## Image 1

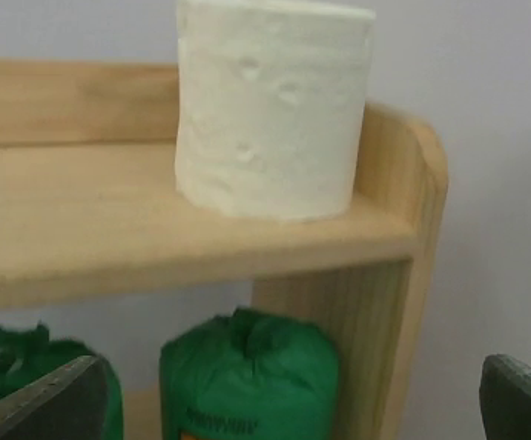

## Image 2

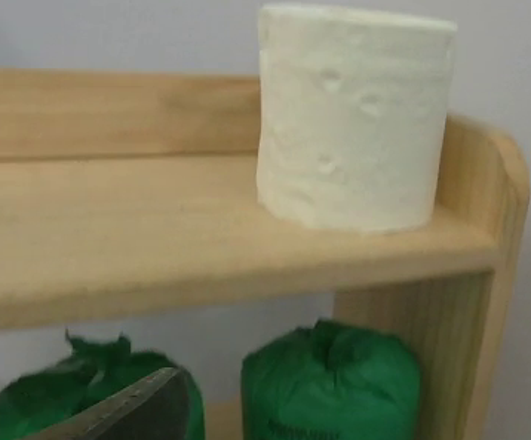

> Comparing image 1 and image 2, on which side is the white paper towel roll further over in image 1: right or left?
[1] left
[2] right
1
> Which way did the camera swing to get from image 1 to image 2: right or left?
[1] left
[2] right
1
